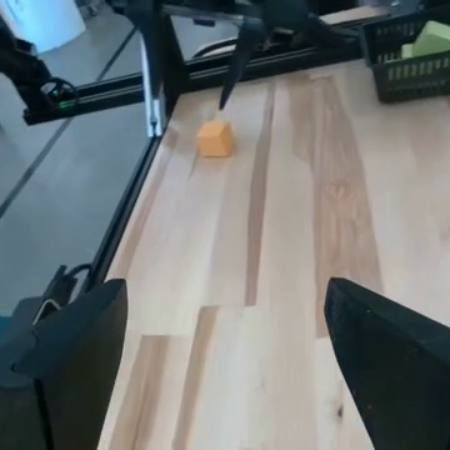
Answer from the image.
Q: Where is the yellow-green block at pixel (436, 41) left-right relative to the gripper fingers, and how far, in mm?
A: 243 millimeters to the right
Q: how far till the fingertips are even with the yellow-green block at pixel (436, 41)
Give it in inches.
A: 14.2 inches
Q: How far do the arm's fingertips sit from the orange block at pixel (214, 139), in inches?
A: 13.8 inches
